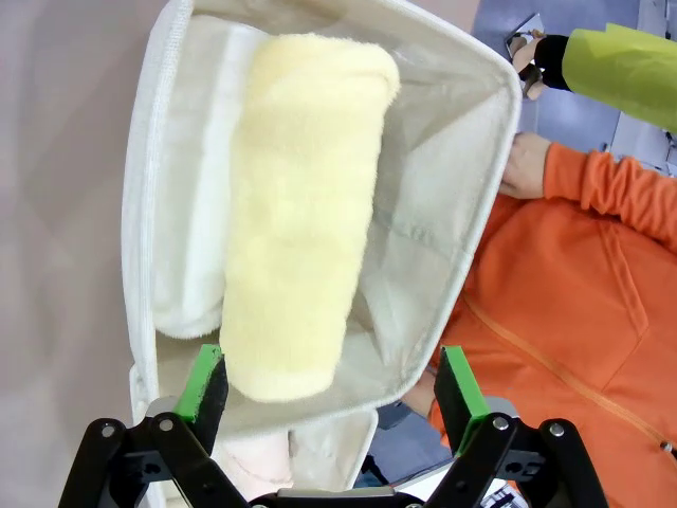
**Question:** Need depth of point (120,310) from the camera.
**Answer:** Roughly 29.0 cm.

**Question:** Please report the distance between the lens and the basket at (434,191).
**Answer:** Its depth is about 28.6 cm.

**Question:** Could you estimate how far the yellow towel at (308,212) is from the camera?
**Answer:** Approximately 18.3 cm.

**Question:** Depth of point (592,82) from the viewer?
**Answer:** 110.3 cm.

